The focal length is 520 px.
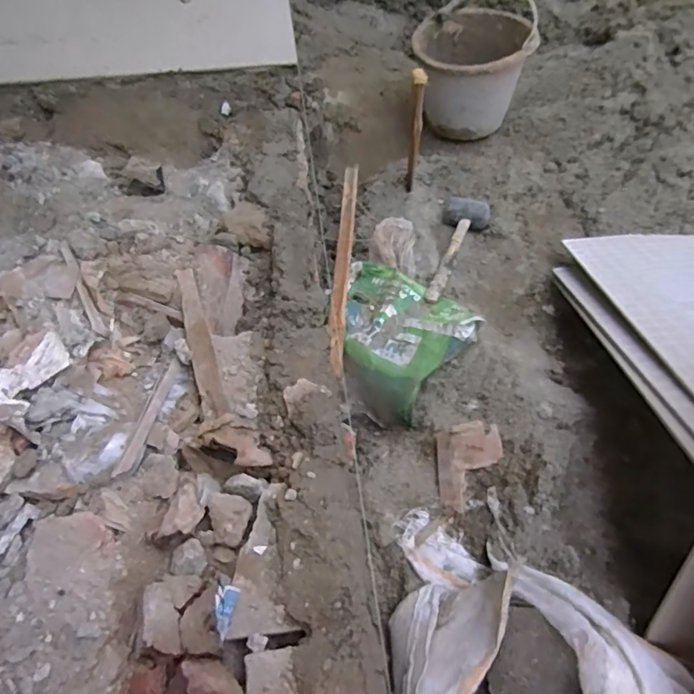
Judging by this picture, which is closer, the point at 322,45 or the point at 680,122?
the point at 680,122

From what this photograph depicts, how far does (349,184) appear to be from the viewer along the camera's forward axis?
1.158 m

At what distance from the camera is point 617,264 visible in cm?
93.2

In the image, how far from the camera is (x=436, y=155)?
1.203 meters

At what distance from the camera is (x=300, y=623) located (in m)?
0.663

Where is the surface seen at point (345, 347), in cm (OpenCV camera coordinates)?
(-0.2, 0.1, 96.8)

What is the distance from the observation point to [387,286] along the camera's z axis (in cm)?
105.1

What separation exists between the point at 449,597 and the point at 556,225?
798 mm

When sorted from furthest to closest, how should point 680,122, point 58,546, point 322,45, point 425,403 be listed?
point 322,45
point 680,122
point 425,403
point 58,546

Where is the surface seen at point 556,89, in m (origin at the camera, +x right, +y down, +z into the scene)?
(0.484, -0.595, 1.227)

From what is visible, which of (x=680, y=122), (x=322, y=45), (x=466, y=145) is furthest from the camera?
(x=322, y=45)

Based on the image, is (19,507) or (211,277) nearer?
(19,507)

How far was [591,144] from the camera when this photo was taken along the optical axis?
1135 millimetres

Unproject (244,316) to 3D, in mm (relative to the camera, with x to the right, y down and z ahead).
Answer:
(-184, -54, 940)

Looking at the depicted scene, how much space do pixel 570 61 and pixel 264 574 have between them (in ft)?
4.221

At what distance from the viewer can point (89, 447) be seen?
0.744 metres

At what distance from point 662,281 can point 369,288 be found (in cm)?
50.9

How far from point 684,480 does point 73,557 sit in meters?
0.828

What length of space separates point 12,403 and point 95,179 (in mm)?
509

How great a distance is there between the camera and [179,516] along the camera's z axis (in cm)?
70.4

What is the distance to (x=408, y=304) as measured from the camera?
0.996 m

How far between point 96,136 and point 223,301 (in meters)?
0.513

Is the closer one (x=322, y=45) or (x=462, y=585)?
(x=462, y=585)
